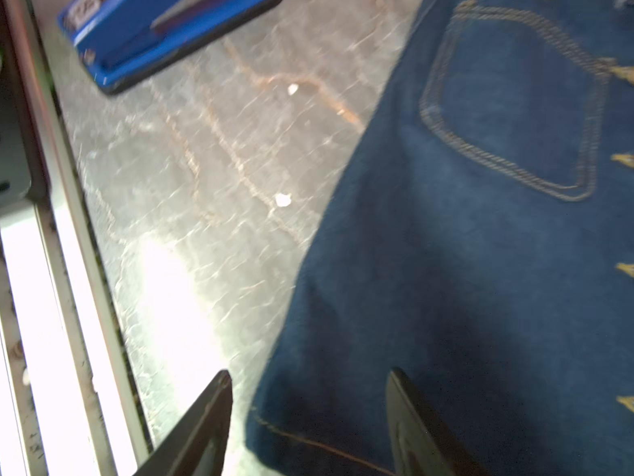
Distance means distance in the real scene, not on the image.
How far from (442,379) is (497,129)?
0.497 feet

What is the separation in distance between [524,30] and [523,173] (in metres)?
0.11

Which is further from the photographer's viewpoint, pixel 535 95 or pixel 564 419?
pixel 535 95

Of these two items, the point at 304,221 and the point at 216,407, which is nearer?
the point at 216,407

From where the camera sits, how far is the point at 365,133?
6.65 inches

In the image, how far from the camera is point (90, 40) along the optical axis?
0.15 m

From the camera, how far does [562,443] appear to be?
15.4 cm

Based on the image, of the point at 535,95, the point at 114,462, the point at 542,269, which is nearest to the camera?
the point at 114,462

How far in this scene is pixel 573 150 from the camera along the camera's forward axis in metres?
0.19

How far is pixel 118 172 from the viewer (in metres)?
0.17

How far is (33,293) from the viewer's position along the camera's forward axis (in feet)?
0.50

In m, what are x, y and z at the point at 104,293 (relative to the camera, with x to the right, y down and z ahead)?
(-0.126, 0.031, 0.157)

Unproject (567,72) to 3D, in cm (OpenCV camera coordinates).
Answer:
(18.0, -11.2, 20.3)

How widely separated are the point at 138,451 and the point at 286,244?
0.13 metres

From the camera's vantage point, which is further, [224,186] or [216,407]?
[224,186]

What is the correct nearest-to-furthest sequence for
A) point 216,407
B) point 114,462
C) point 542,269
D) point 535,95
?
1. point 216,407
2. point 114,462
3. point 542,269
4. point 535,95

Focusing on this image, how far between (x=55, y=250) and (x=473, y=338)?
0.25 metres

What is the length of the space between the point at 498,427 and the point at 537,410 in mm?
24

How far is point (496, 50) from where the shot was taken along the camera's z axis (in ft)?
0.66

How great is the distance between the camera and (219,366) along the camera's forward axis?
0.15 meters

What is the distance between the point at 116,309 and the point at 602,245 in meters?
0.29

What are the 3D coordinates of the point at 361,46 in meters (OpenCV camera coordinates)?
(0.034, -0.140, 0.212)

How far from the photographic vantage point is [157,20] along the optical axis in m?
0.17
